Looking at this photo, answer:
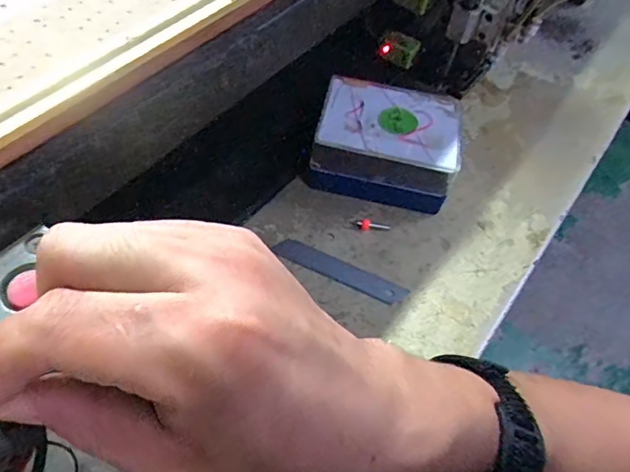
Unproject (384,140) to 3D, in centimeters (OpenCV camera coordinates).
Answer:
(5.1, -7.1, 37.0)

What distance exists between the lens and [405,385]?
194 millimetres

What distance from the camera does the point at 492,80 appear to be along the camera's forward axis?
0.50m

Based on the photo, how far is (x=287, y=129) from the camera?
15.63 inches

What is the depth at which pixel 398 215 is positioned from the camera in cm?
39.5

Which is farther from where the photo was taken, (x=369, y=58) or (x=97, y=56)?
(x=369, y=58)

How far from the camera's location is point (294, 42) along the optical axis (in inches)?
11.21

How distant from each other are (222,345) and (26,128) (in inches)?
4.73

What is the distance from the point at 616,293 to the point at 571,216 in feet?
0.66

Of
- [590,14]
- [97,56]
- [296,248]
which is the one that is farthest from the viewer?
[590,14]

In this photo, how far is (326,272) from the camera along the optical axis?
0.36 m

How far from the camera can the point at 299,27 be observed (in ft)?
0.92

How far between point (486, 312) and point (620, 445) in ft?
0.35

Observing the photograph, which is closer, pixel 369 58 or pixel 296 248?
pixel 296 248

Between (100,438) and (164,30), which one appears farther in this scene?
(164,30)

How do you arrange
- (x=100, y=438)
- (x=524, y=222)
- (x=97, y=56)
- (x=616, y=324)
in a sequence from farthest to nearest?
(x=616, y=324), (x=524, y=222), (x=97, y=56), (x=100, y=438)

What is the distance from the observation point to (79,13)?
216 millimetres

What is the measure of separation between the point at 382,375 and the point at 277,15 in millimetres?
189

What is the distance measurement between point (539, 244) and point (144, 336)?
1.149ft

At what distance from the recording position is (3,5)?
0.21 metres

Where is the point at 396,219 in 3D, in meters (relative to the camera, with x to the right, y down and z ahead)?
(0.063, -0.013, 0.393)

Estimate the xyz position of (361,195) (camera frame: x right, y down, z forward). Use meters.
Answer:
(0.036, -0.032, 0.396)

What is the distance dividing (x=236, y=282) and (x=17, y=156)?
0.345 feet
